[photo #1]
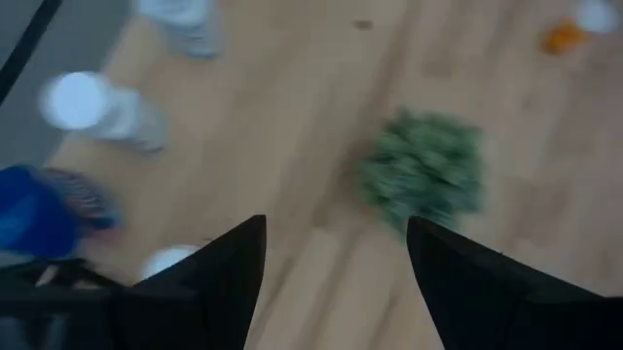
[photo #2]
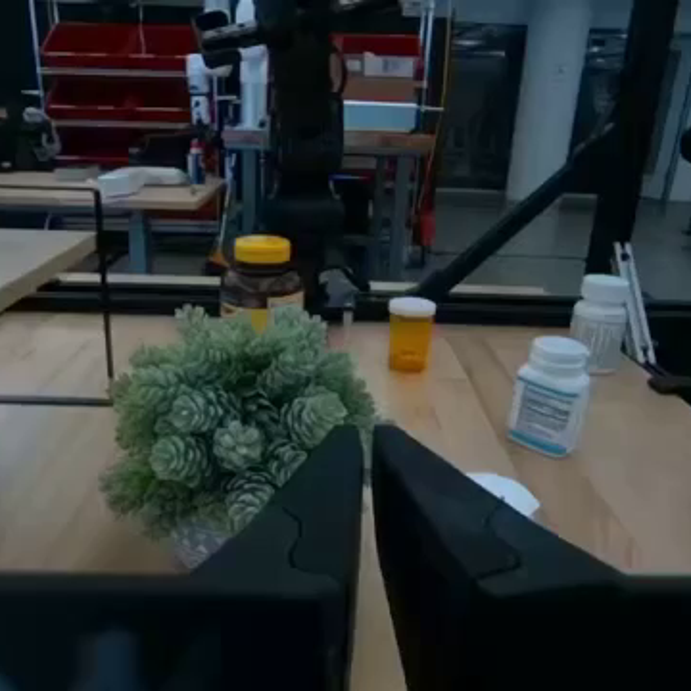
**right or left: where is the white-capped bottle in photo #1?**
left

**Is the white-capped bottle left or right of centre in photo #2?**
right

